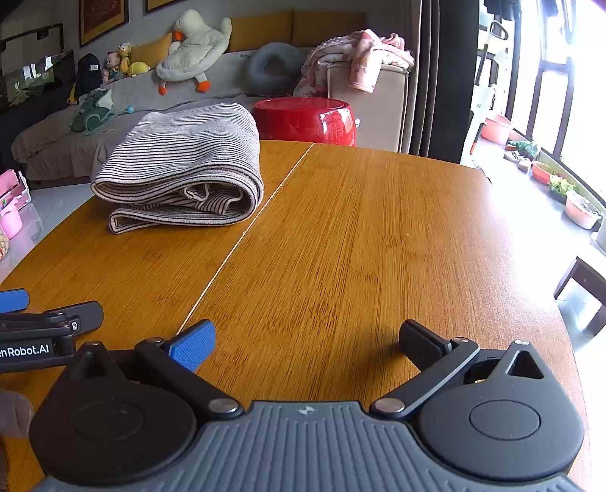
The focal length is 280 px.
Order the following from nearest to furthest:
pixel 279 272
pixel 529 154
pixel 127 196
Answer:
1. pixel 279 272
2. pixel 127 196
3. pixel 529 154

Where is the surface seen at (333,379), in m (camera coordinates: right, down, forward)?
(0.014, 0.063, 0.135)

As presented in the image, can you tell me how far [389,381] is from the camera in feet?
0.435

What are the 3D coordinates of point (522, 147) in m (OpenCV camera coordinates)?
(2.335, -1.173, 2.211)

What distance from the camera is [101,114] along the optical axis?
129.7 cm

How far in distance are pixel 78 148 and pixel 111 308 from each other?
61.47 inches

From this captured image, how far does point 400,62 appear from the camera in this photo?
729 mm

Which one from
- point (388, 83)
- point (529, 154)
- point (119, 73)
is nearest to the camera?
point (388, 83)

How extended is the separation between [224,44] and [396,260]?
1697 millimetres

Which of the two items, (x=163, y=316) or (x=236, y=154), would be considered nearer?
(x=163, y=316)

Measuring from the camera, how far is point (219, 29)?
1.230m

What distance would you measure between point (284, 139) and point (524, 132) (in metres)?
3.502

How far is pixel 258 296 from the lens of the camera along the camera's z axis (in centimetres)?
17.9

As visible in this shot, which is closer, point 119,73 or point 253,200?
point 253,200

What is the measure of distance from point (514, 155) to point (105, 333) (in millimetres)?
3143

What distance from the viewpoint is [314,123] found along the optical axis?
53.5cm

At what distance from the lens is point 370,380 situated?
13.4cm

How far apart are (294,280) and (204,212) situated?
4.57 inches

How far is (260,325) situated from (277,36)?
1669 mm

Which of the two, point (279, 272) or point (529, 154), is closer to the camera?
point (279, 272)

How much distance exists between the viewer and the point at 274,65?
117.5cm

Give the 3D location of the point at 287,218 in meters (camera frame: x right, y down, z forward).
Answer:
(-0.016, -0.034, 0.250)

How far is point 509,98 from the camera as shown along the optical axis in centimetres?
259.9
